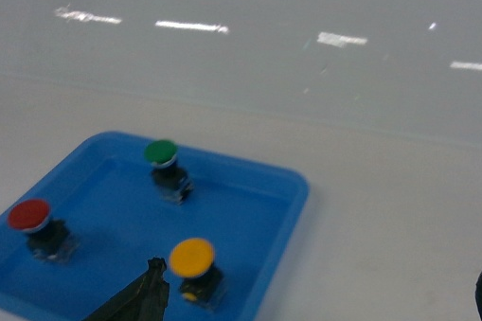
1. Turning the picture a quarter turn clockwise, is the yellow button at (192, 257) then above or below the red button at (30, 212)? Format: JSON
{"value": "below"}
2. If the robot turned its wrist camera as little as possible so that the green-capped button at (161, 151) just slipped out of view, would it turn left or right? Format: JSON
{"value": "right"}
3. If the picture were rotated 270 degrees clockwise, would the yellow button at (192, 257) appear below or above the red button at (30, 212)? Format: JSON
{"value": "above"}
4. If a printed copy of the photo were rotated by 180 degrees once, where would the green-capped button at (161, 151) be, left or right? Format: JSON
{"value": "right"}
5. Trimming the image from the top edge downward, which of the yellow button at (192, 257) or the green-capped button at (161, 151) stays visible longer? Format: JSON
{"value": "the yellow button"}
